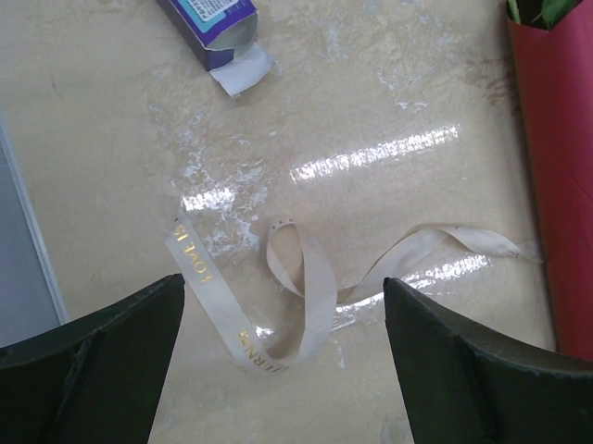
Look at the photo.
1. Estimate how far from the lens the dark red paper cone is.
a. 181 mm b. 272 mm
b. 272 mm
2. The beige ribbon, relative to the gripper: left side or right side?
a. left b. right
a. left
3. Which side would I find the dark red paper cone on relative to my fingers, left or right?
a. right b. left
a. right
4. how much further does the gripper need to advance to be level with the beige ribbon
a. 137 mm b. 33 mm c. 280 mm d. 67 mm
d. 67 mm
